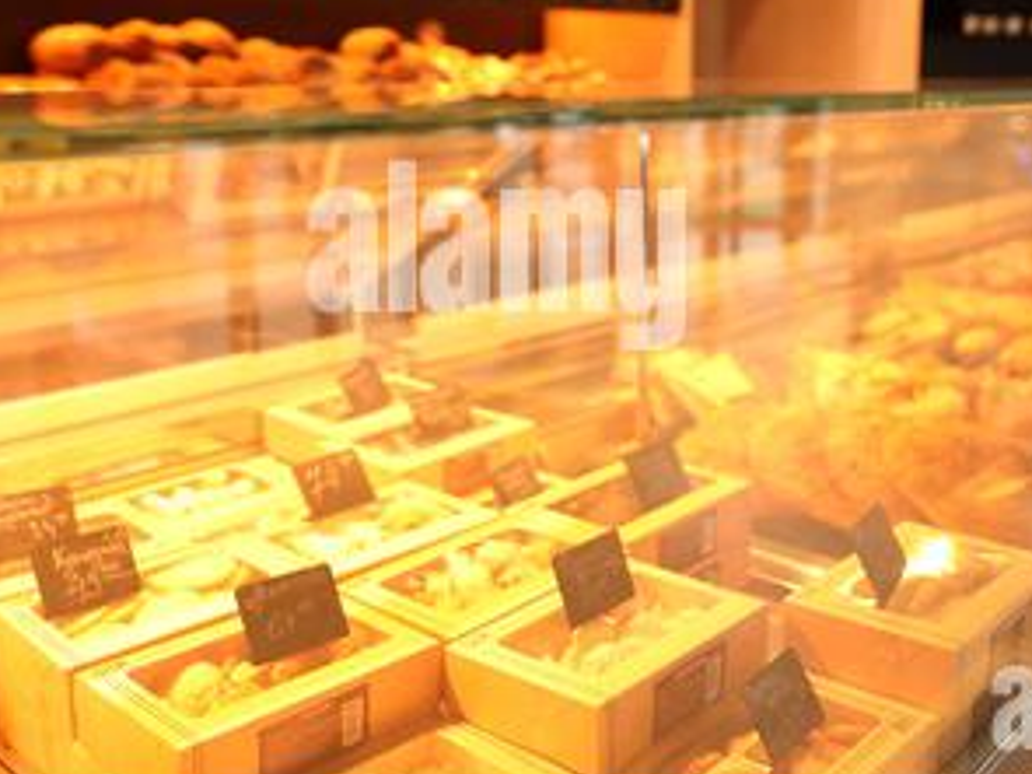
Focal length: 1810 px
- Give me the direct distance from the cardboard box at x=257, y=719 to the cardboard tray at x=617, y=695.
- 200 mm.
